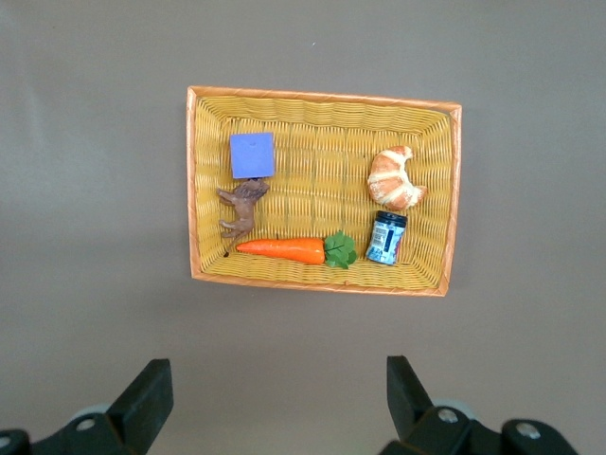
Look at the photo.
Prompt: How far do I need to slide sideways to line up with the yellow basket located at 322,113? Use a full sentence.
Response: The lateral move that lines the hand up with the yellow basket located at 322,113 is 3.9 cm to the right.

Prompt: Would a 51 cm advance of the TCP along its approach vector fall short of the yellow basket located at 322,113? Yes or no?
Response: No.

